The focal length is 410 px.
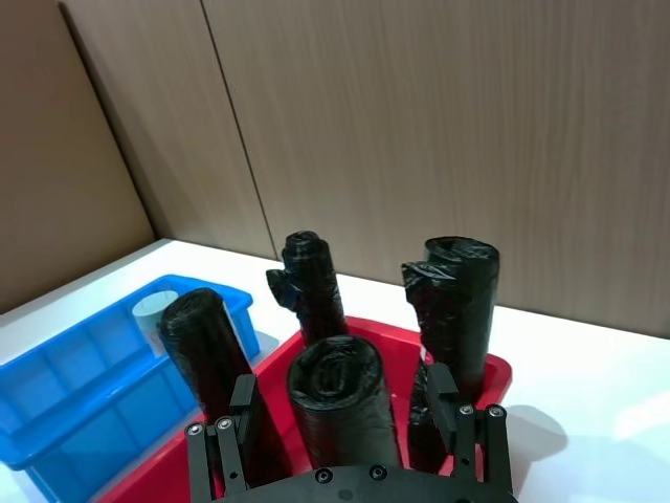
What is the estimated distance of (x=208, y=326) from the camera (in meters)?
0.242

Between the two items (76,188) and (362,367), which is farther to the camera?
(76,188)

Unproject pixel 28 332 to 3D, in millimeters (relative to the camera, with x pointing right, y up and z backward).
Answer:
(-486, -129, -652)

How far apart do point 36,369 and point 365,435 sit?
42.9 cm

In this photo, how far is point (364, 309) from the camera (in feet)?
1.696

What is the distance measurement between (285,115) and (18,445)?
0.473 meters

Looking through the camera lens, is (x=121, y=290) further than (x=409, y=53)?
Yes

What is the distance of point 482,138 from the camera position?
0.393 metres

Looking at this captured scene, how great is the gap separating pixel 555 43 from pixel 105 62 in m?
0.763

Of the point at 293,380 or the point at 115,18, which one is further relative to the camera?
the point at 115,18

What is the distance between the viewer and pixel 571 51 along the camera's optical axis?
31.9 cm

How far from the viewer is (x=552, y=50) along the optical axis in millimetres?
326

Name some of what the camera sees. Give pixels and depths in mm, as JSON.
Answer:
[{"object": "blue box", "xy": [73, 389], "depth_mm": 464}]

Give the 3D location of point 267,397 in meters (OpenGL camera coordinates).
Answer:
(-0.054, -0.119, -0.336)

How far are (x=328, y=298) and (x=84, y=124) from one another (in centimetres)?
75.1

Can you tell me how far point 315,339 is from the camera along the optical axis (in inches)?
13.17

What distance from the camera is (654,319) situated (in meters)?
0.369

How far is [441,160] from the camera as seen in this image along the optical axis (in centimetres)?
43.0
